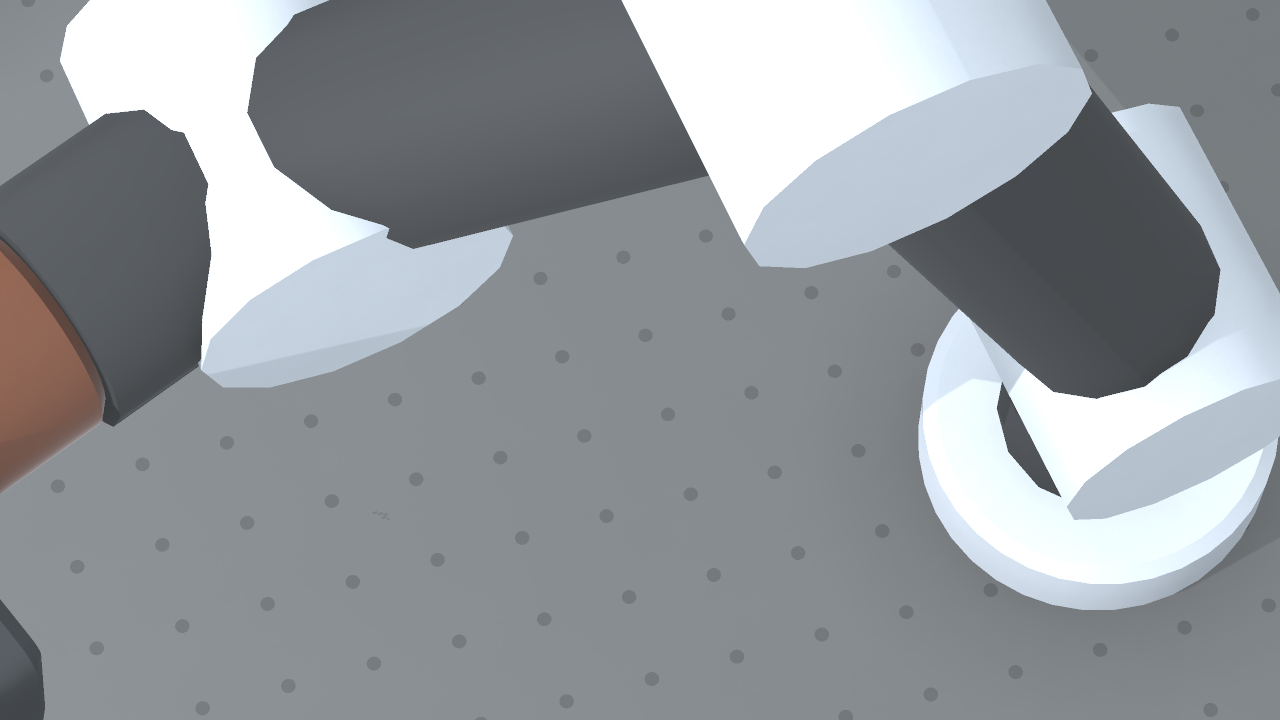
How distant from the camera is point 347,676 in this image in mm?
1381

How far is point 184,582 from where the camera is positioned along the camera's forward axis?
1391 millimetres

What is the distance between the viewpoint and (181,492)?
1399mm

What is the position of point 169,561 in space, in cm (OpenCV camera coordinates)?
(-13.6, 5.8, 139.3)

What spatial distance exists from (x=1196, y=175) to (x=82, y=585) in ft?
1.141

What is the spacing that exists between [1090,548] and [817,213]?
40.8cm

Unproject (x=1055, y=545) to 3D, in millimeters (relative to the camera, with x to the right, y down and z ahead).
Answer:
(117, 52, 1355)

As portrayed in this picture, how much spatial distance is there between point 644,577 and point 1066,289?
0.282 metres

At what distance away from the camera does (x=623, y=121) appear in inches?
39.16

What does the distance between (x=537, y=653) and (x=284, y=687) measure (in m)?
0.073

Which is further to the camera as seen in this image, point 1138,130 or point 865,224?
point 1138,130

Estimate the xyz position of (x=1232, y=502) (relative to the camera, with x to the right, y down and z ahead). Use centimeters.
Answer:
(16.7, 4.0, 135.9)

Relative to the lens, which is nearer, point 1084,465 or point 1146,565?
point 1084,465

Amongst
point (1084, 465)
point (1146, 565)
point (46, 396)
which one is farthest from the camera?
point (1146, 565)

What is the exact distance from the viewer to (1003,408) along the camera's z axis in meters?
1.355

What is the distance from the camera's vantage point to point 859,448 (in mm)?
1402

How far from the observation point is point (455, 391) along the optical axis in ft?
4.622

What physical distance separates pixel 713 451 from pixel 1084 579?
11.9 cm

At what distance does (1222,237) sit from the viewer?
1.267 metres

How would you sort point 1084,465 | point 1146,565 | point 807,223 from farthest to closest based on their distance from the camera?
point 1146,565, point 1084,465, point 807,223

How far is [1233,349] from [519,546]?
9.60 inches

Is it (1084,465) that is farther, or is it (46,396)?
(1084,465)

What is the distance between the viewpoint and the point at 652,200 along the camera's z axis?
1427 millimetres
